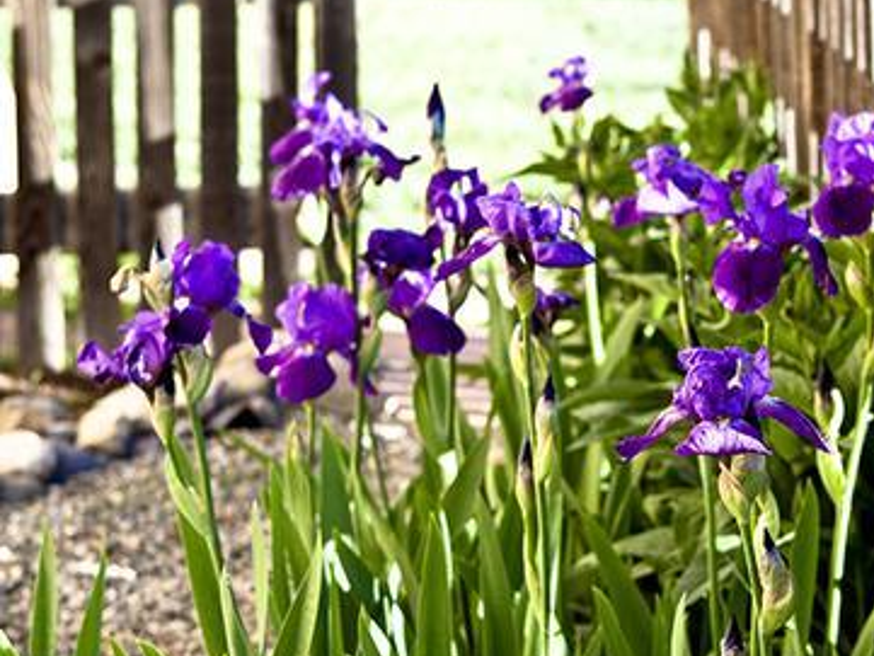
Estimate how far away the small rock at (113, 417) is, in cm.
568.8
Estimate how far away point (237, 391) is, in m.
5.863
